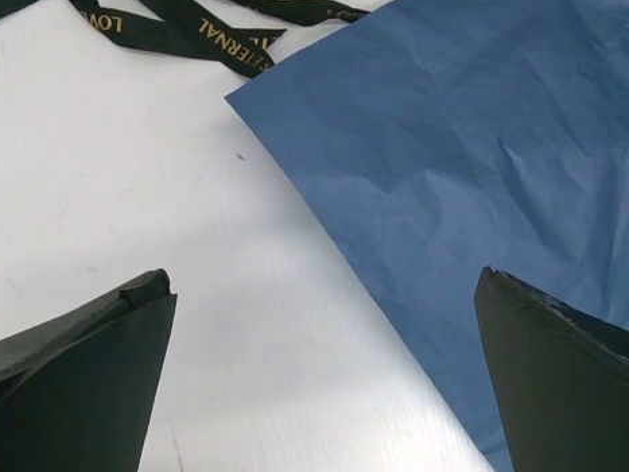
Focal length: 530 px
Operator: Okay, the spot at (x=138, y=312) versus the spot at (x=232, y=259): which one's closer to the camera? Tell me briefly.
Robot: the spot at (x=138, y=312)
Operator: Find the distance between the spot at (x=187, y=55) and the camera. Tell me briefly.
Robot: I'd say 379 millimetres.
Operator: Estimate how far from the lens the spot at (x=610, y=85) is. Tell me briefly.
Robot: Estimated at 349 millimetres.
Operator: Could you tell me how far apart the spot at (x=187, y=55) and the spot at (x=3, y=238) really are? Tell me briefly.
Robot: It comes to 187 millimetres.
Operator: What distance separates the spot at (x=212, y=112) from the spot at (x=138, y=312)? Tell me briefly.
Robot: About 278 millimetres.
